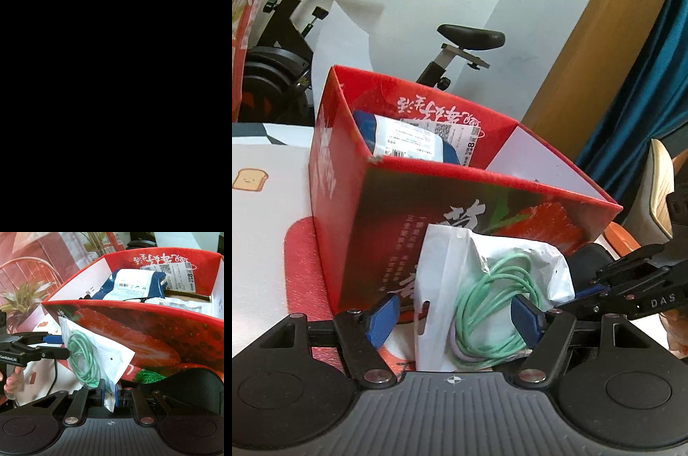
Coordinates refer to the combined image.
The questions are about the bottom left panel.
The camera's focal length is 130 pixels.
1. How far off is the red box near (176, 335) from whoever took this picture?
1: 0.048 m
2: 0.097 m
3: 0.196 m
2: 0.097 m
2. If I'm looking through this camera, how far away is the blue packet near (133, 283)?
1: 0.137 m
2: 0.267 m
2: 0.267 m
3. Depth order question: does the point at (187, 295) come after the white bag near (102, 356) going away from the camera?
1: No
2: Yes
2: Yes
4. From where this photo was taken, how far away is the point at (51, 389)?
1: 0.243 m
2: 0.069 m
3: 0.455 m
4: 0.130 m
1: 0.243 m
